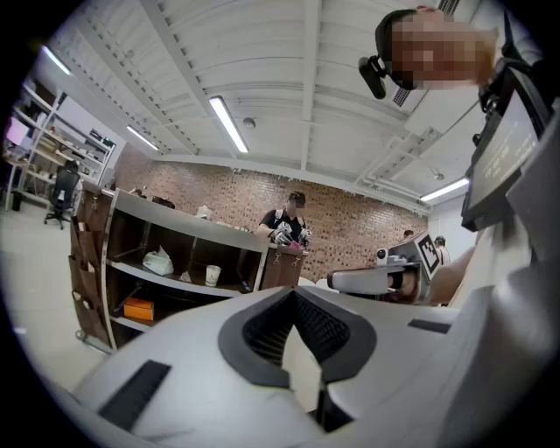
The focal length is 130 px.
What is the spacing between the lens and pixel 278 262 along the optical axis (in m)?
0.66

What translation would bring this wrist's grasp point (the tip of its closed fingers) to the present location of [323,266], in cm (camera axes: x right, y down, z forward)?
(70.6, 76.2, 220.5)

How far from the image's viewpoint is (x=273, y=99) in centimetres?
135.1

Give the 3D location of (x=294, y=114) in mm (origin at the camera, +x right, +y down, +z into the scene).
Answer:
(138, -1499, 1533)

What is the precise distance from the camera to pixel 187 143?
2.43 meters

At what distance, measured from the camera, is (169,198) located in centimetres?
256.2

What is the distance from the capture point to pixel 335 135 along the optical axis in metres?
1.67

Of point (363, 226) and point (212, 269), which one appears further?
point (363, 226)

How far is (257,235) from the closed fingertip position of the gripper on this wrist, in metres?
0.50

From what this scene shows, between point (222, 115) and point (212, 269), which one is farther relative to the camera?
point (222, 115)

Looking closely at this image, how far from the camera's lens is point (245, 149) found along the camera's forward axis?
201.6 centimetres

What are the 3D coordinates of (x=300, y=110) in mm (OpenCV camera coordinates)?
(214, -1489, 1451)

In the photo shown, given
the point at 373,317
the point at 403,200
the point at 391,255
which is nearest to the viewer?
the point at 373,317

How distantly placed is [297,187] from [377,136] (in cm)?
160.5

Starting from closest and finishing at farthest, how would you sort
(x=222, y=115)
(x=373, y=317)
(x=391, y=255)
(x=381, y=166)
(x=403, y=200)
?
1. (x=373, y=317)
2. (x=391, y=255)
3. (x=222, y=115)
4. (x=381, y=166)
5. (x=403, y=200)

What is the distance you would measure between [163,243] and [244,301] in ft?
3.18

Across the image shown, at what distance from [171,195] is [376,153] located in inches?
168.71

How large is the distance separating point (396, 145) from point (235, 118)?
7.888 ft

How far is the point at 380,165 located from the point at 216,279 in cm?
241.5

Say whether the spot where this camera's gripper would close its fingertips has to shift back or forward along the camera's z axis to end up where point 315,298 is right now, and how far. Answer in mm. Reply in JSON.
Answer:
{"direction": "back", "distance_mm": 23}

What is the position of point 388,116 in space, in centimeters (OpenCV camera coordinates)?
(126.9, -128.4, 109.3)

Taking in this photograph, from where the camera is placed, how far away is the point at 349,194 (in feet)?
8.18

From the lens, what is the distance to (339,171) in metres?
2.51

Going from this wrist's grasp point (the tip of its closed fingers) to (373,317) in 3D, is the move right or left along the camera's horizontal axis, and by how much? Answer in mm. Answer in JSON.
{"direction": "right", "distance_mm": 37}

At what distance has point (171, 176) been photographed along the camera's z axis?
8.751ft

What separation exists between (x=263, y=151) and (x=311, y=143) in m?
1.03

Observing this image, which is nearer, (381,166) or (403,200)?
(381,166)
